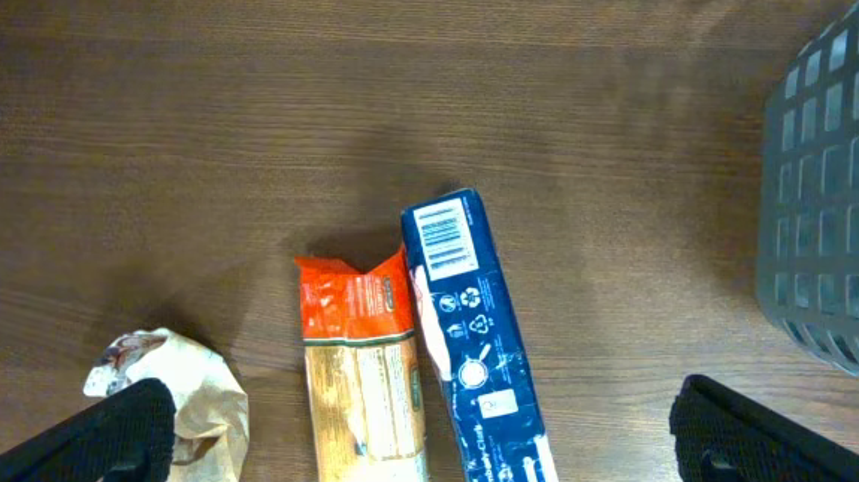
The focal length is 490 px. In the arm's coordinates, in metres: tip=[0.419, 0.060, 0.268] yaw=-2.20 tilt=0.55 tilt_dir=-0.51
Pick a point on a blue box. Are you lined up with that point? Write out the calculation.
Blue box: at (465, 312)
Spot straight below the gripper: (460, 320)
Gap right in the image ≈ 0.003 m
Gap up in the image ≈ 0.006 m
Image right, in the arm's axes = (cos(yaw), sin(yaw)) = (cos(-2.20), sin(-2.20)) = (-0.589, -0.808)
Image up, in the arm's axes = (-sin(yaw), cos(yaw)) = (0.808, -0.589)
Move = gap right * image right + gap up * image up = 0.003 * (-0.589, -0.808) + 0.006 * (0.808, -0.589) = (0.003, -0.006) m
Target = tip + move = (0.419, 0.060) + (0.003, -0.006) = (0.422, 0.054) m
Length of the move = sqrt(0.003^2 + (-0.006)^2) = 0.007 m
Lined up (within 0.02 m)? 0.007 < 0.02, so yes
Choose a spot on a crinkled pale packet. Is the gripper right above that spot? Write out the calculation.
Crinkled pale packet: at (150, 354)
Spot straight below the gripper: (460, 320)
Gap right in the image ≈ -0.213 m
Gap up in the image ≈ -0.029 m
Image right, in the arm's axes = (cos(yaw), sin(yaw)) = (cos(-2.20), sin(-2.20)) = (-0.589, -0.808)
Image up, in the arm's axes = (-sin(yaw), cos(yaw)) = (0.808, -0.589)
Move = gap right * image right + gap up * image up = -0.213 * (-0.589, -0.808) + (-0.029) * (0.808, -0.589) = (0.102, 0.189) m
Target = tip + move = (0.419, 0.060) + (0.102, 0.189) = (0.521, 0.249) m
Length of the move = sqrt(0.102^2 + 0.189^2) = 0.215 m
Lined up (within 0.02 m)? 0.215 >= 0.02, so no
